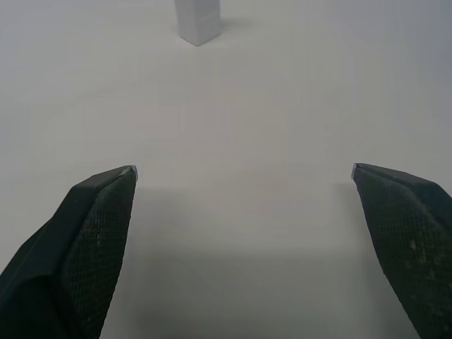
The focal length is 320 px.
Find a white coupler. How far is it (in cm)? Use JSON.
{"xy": [198, 7], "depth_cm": 15.8}
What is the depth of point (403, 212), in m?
0.073
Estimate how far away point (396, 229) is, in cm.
7.6
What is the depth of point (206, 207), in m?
0.104
